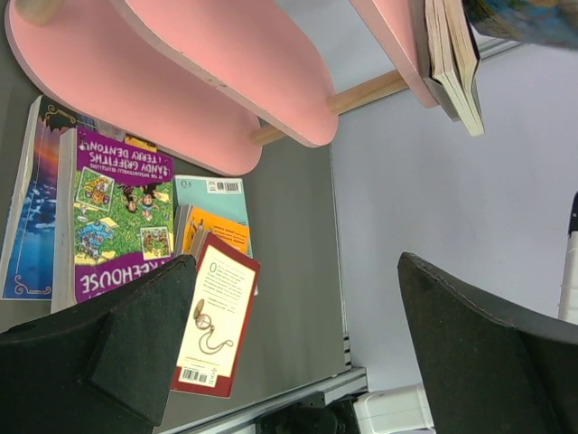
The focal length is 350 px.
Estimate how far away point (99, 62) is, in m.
0.43
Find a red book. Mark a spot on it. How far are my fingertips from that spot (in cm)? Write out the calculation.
Where the fingertips would meet: pixel (295, 263), depth ≈ 14.9 cm
Red book: pixel (228, 275), depth ≈ 50.5 cm
Ahead = object depth - fingertip depth = 50.5 - 14.9 = 35.6 cm
Right of the fingertips ≈ -9.5 cm
Down from the fingertips ≈ 6.3 cm
Distance = √(ahead² + right² + down²) = √(35.6² + (-9.5)² + 6.3²) = 37.4 cm
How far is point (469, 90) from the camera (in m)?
0.36
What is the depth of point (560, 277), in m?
0.71
